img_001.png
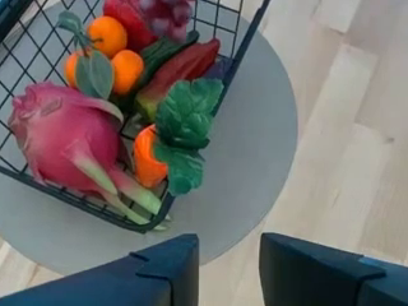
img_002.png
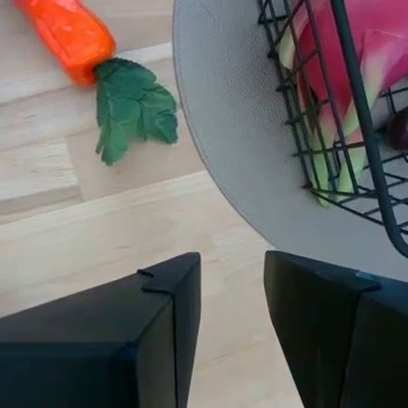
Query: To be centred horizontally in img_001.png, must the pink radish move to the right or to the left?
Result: right
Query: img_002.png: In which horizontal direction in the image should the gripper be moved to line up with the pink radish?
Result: right
